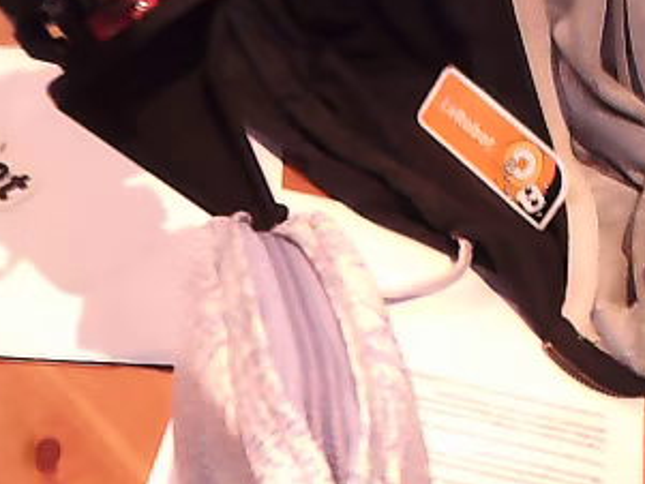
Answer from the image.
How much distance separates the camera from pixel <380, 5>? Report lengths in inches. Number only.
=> 22.8
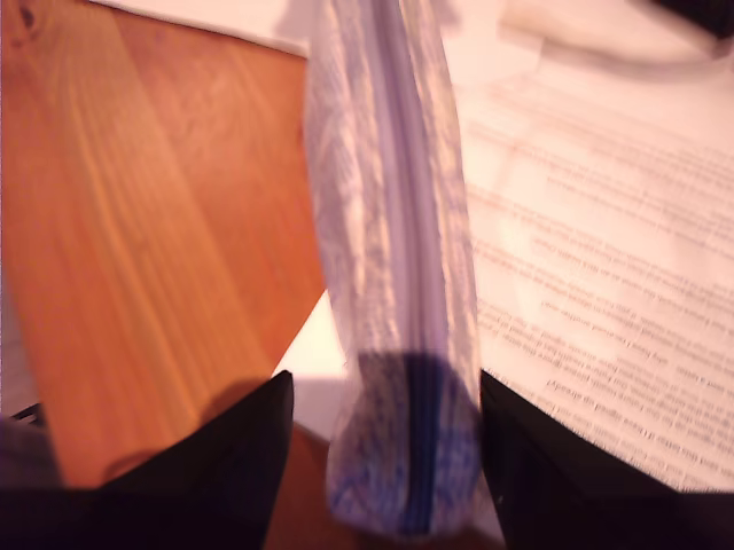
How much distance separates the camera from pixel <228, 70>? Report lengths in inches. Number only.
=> 10.7
